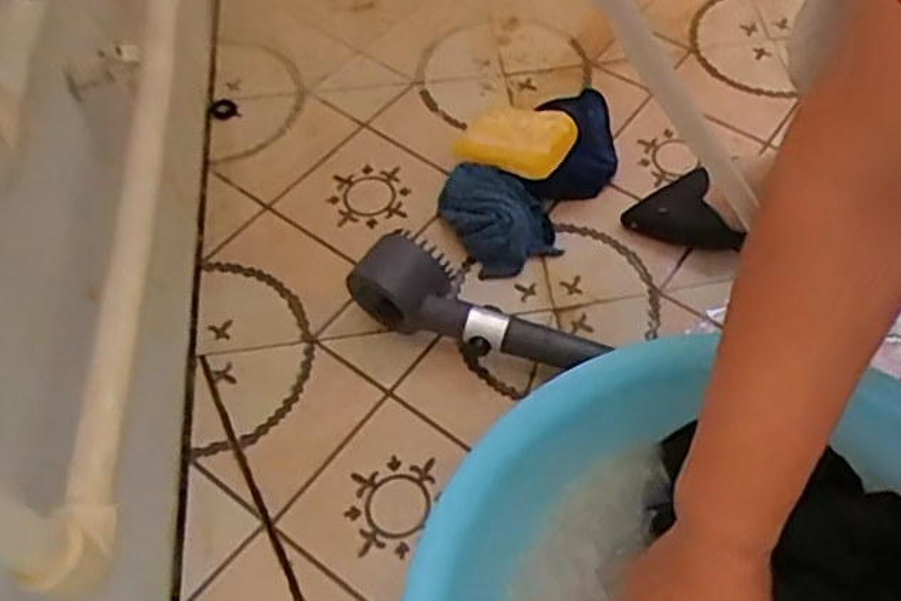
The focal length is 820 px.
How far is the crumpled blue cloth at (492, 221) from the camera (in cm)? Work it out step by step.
Edge pixels: (455, 165), (523, 269)
Actual span ≈ 11.0 cm
Span in pixels = √((523 - 455)² + (269 - 165)²) = 124 px
Depth = focal length × actual span / span in pixels = 820 × 11.0 / 124 = 72.7 cm
